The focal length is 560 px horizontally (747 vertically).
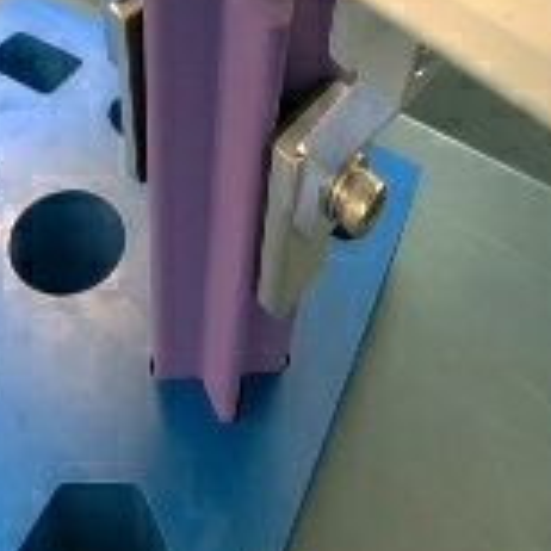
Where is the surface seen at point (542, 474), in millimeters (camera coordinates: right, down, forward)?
(107, 61, 239)

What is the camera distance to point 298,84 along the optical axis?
0.408 ft

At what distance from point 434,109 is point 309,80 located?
0.251m

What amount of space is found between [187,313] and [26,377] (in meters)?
0.056

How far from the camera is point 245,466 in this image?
0.163m

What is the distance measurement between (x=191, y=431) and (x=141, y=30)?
0.087 m

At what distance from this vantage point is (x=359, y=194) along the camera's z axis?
0.112 meters

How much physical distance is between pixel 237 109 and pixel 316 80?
1.8 centimetres

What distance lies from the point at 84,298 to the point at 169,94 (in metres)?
0.083

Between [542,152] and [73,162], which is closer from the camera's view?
[73,162]

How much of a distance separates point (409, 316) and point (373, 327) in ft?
0.063

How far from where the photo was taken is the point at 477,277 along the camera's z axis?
29.7 cm

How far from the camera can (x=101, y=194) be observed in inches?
8.35

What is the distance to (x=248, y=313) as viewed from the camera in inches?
5.82

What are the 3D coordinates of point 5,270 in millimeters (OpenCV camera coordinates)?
(-95, -2, 186)

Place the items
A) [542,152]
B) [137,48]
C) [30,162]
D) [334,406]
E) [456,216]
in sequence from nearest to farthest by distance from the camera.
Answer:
1. [137,48]
2. [334,406]
3. [30,162]
4. [456,216]
5. [542,152]

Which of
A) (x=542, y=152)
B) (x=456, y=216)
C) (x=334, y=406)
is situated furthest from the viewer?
(x=542, y=152)

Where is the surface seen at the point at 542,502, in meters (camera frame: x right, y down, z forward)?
(0.104, 0.068, 0.232)

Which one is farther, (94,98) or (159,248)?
(94,98)

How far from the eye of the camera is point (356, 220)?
112 millimetres

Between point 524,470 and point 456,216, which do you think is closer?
point 524,470

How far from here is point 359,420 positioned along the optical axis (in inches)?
9.43

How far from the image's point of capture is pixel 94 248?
0.224 m
